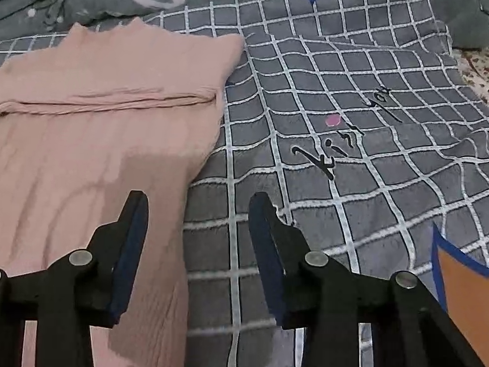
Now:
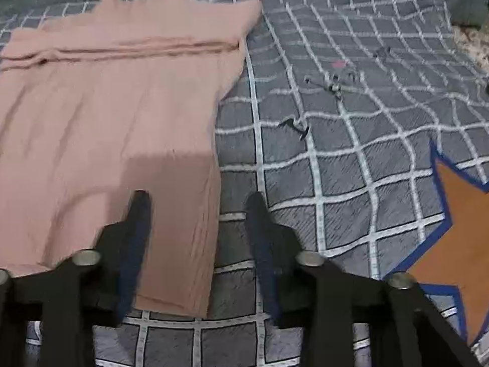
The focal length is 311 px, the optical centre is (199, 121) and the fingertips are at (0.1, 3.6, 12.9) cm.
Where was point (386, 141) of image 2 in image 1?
[385, 236]
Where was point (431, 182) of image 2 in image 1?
[429, 278]
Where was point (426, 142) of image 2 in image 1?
[429, 233]
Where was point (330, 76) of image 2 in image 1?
[322, 142]
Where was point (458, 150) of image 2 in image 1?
[464, 232]
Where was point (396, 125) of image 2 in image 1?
[397, 213]
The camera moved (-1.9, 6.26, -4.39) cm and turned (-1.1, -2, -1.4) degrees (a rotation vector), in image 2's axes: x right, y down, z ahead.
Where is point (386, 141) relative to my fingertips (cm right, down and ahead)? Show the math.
Match in image 1: (385, 236)
Lens distortion: too large to triangulate
Estimated depth ≈ 21.7 cm
Right of the camera ≈ 15.1 cm
Down from the camera ≈ 1.6 cm
Offset = (right, down, depth) − fingertips = (15.1, 1.6, 21.7) − (0.1, 3.6, 12.9) = (15.0, -2.0, 8.8) cm
Between the fingers? no
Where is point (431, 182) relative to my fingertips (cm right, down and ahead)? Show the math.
Match in image 1: (429, 278)
Lens distortion: too large to triangulate
Estimated depth ≈ 19.0 cm
Right of the camera ≈ 18.2 cm
Down from the camera ≈ 4.8 cm
Offset = (right, down, depth) − fingertips = (18.2, 4.8, 19.0) − (0.1, 3.6, 12.9) = (18.1, 1.2, 6.1) cm
Between the fingers? no
